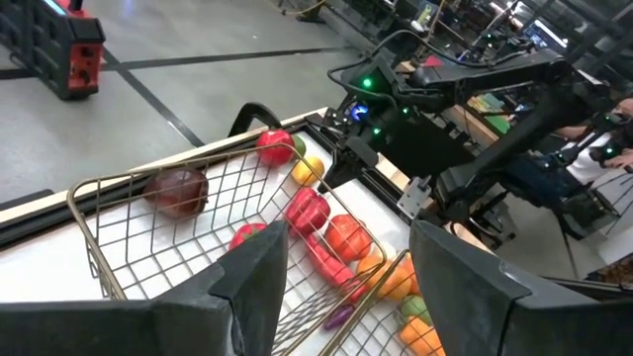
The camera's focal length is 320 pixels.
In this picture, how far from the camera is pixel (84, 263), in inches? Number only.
13.5

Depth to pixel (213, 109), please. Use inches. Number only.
82.6

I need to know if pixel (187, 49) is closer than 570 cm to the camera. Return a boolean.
True

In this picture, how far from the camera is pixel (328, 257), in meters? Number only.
0.490

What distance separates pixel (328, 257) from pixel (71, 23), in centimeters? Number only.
154.2

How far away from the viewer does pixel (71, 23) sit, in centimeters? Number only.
131.7

